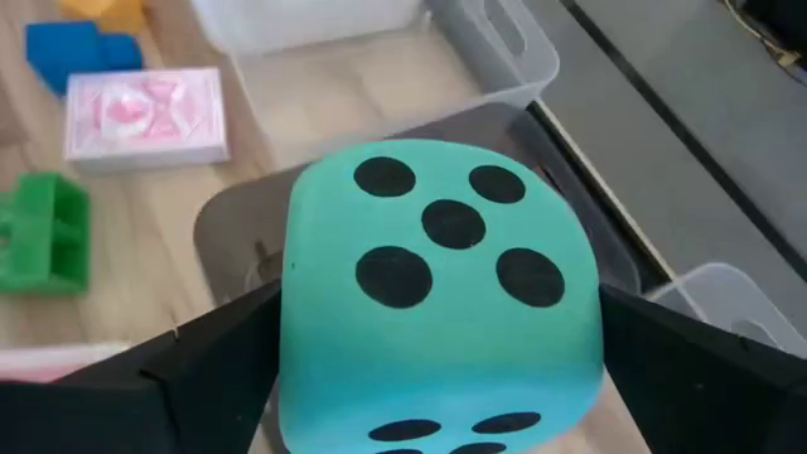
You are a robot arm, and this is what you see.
From the hand's current position, the pink-white card near (144, 115) is to the left.
Along where the gripper points, the separation between its tips and the pink-white card near (144, 115) is 7.0 inches.
